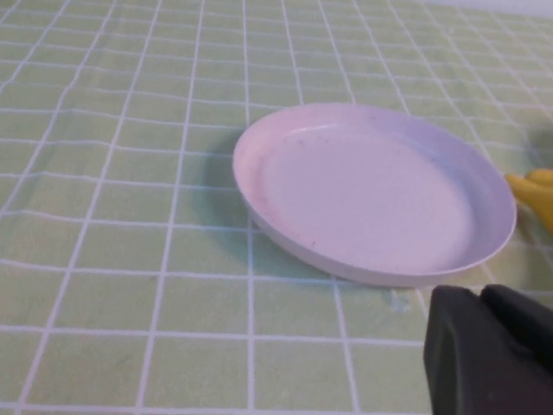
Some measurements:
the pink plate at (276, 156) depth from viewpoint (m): 0.38
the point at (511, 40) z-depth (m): 0.63
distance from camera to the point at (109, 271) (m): 0.28
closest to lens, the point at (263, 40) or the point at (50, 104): point at (50, 104)
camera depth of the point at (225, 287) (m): 0.28
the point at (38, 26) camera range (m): 0.52
